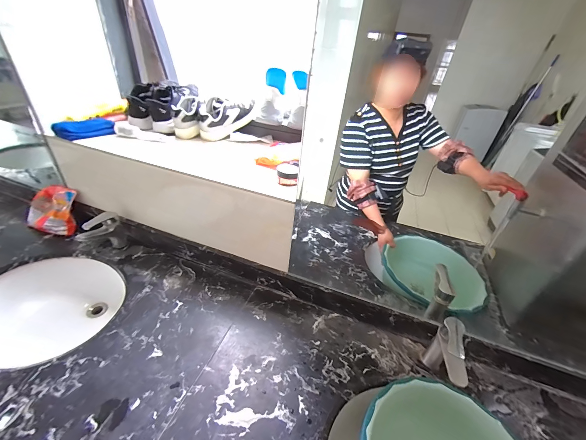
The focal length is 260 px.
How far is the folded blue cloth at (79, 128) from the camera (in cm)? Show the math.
Edge pixels: (51, 130), (115, 123)
Real size ≈ 21.5 cm
Size in the image = √((115 − 51)² + (130 − 123)²) = 64 px
Depth = focal length × real size / size in the image = 260 × 21.5 / 64 = 87.3 cm
